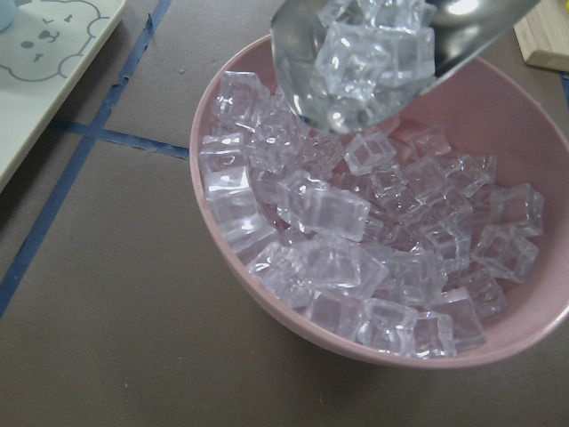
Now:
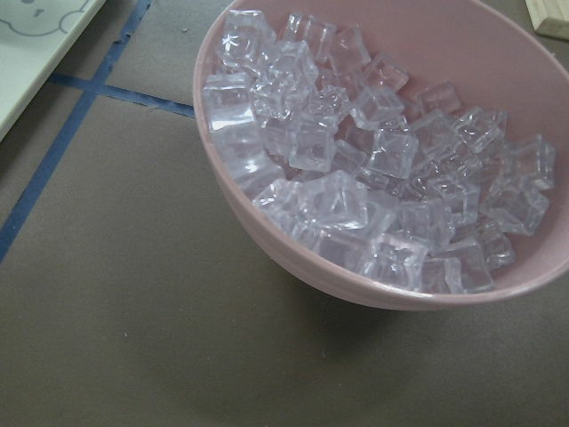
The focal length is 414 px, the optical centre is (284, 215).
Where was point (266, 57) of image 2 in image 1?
[260, 112]
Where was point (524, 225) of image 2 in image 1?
[515, 273]
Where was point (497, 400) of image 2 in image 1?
out of view
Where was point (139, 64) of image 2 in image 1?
[137, 107]
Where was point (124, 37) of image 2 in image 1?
[123, 80]
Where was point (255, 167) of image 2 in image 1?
[251, 227]
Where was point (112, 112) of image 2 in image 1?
[111, 157]
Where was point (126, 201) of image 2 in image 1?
[126, 248]
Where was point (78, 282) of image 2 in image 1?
[79, 332]
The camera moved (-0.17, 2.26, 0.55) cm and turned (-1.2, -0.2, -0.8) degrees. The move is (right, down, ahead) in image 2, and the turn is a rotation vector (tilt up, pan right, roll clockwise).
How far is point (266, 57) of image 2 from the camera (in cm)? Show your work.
Match in image 1: (260, 112)
Lens distortion: small
With the camera's turn undone = (260, 112) rotated by (1.2, 0.2, 0.8) degrees = (263, 102)
Parallax in y = 102 - 57 = 45 px
Pixels from centre = 102 - 215 = -113 px
Depth = (focal length · move down - pixels from centre · move ahead) / parallax = (414 · 2.26 - (-113) · 0.55) / 45 = (935.64 - (-62.15)) / 45 = 997.79 / 45 = 22.2 cm
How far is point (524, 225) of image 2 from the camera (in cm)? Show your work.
Match in image 1: (515, 273)
Lens distortion: small
With the camera's turn undone = (515, 273) rotated by (1.2, 0.2, 0.8) degrees = (515, 268)
Parallax in y = 268 - 225 = 43 px
Pixels from centre = 268 - 215 = 53 px
Depth = (focal length · move down - pixels from centre · move ahead) / parallax = (414 · 2.26 - 53 · 0.55) / 43 = (935.64 - 29.15) / 43 = 906.49 / 43 = 21.1 cm
